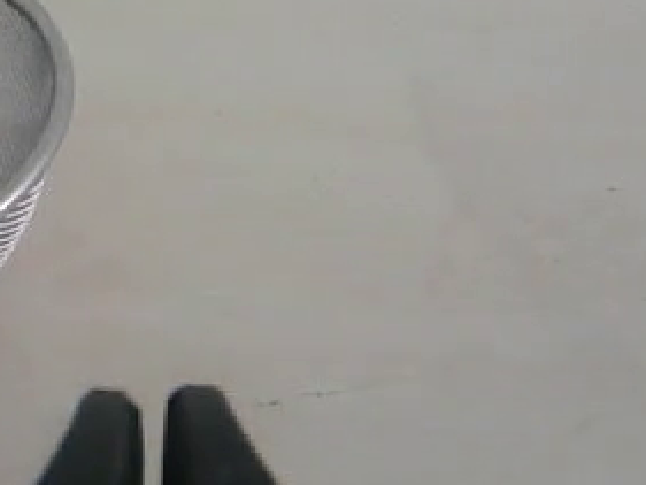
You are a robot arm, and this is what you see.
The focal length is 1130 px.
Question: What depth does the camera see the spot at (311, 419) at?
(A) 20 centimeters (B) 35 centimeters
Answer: B

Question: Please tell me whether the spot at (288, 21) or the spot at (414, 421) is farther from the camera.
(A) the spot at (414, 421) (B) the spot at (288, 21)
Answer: B

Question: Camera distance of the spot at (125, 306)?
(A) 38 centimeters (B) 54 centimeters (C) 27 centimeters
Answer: A

